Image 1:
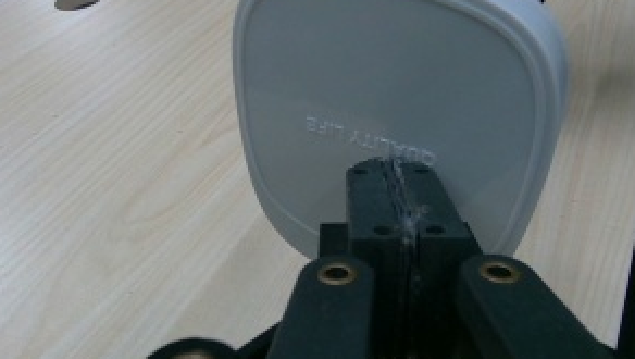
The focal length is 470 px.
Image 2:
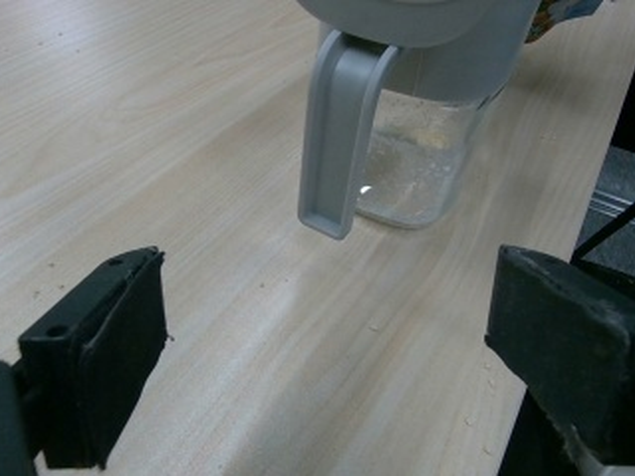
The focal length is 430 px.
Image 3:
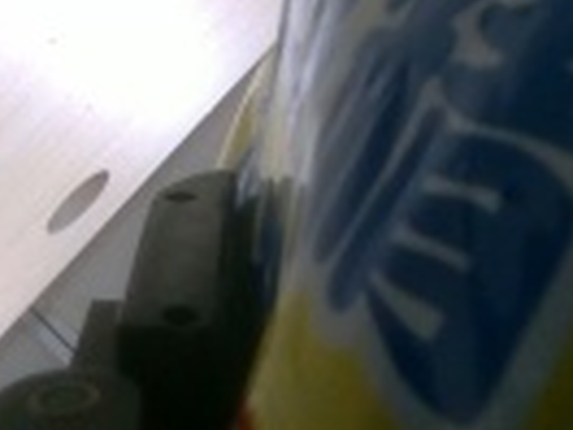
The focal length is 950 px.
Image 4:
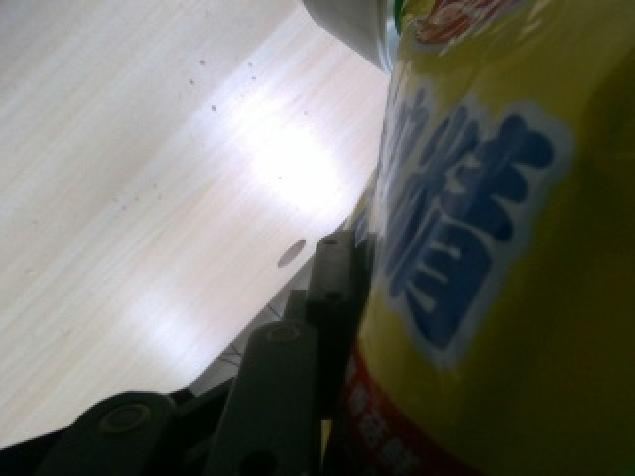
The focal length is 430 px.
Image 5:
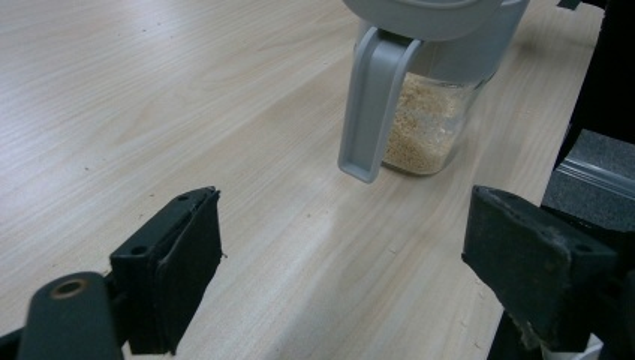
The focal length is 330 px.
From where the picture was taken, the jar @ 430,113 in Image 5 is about 17 centimetres away.
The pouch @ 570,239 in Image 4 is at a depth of 5 centimetres.
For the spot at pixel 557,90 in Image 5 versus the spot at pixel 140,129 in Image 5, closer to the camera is the spot at pixel 140,129 in Image 5.
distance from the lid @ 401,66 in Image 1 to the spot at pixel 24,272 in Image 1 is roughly 25 centimetres
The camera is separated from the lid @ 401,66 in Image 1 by 9 centimetres.
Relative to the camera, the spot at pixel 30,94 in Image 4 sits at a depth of 18 centimetres.
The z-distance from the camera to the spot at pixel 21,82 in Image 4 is 18 centimetres.
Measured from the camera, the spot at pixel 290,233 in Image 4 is 41 centimetres away.
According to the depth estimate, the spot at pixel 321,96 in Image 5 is 26 centimetres from the camera.
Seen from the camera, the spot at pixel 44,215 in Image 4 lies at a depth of 22 centimetres.
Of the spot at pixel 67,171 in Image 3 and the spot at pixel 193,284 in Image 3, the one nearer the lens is the spot at pixel 193,284 in Image 3.
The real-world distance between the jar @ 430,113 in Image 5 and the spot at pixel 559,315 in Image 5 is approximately 12 centimetres.
